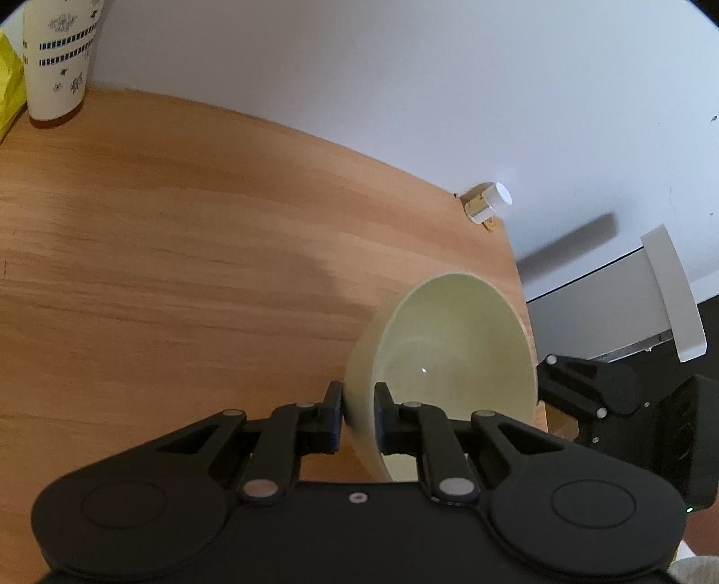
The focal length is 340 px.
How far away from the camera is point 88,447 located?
148 mm

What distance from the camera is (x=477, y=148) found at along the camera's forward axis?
398 millimetres

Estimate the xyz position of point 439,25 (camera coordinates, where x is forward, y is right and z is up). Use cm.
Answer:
(22.7, 7.2, 26.8)

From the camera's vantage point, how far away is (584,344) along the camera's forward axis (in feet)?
1.766

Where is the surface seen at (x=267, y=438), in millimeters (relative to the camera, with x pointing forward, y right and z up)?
(79, -24, -33)

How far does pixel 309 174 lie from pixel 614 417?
0.356 metres

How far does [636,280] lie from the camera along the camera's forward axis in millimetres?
463

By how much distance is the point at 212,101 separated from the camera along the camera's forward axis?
281 millimetres

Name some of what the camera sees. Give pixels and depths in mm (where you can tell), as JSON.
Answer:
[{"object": "pale green bowl", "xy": [454, 355], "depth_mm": 198}, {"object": "patterned white cup", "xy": [56, 59]}, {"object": "small white-capped bottle", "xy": [488, 202], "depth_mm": 466}, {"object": "wooden table", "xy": [180, 252], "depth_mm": 229}]

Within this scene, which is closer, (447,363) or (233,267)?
(447,363)

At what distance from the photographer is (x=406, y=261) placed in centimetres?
37.4

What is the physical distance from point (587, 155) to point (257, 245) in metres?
0.489

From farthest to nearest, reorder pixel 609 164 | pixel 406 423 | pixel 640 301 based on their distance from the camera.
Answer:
1. pixel 640 301
2. pixel 609 164
3. pixel 406 423

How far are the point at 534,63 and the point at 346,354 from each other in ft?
1.214

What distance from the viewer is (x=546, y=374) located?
0.217 meters

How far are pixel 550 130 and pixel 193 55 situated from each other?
17.15 inches

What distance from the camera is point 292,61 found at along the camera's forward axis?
0.256 meters
